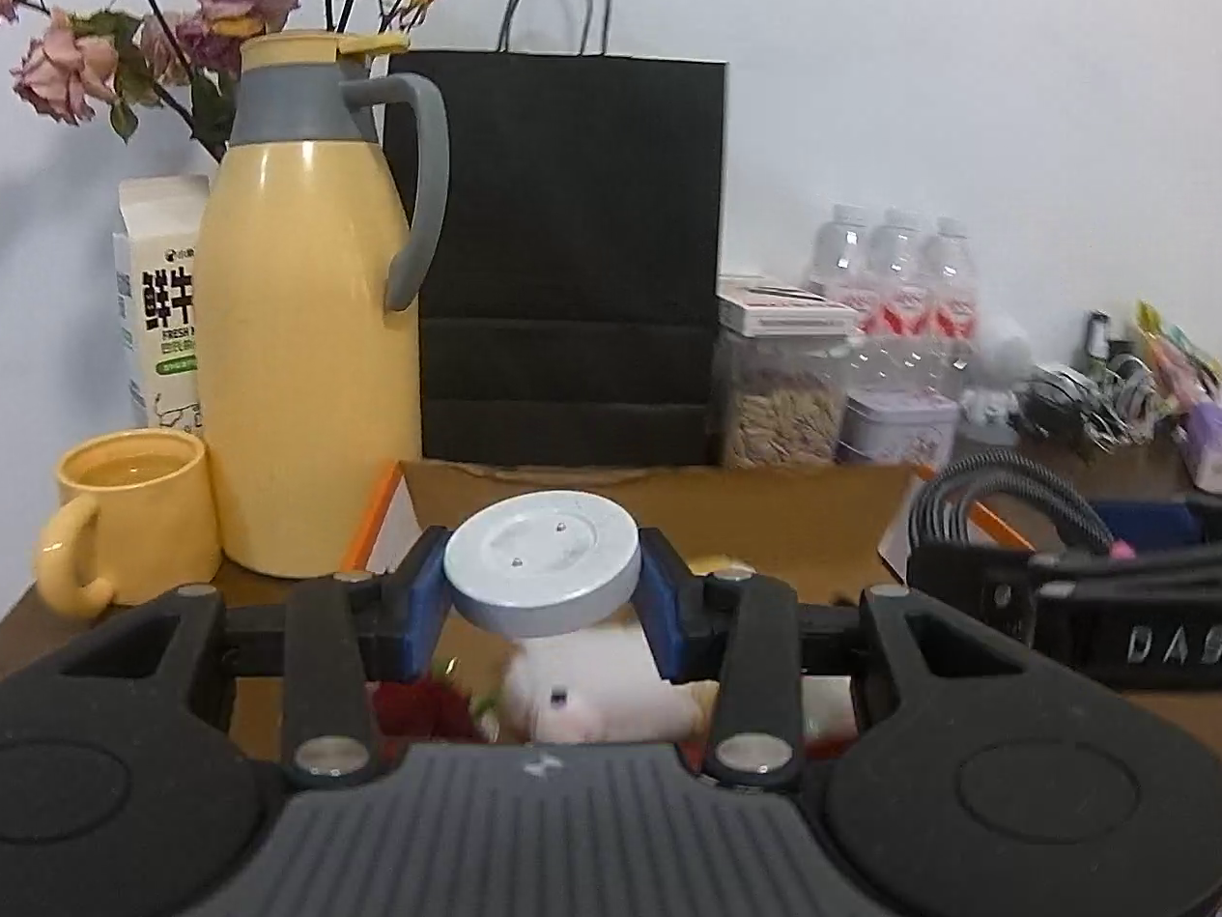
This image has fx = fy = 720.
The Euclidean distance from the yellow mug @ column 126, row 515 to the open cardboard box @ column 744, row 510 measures 0.35 meters.
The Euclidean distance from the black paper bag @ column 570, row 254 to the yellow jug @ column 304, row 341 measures 0.23 meters.
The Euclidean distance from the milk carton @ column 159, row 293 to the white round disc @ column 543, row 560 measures 0.41 meters.
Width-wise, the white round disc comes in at 0.03 meters.
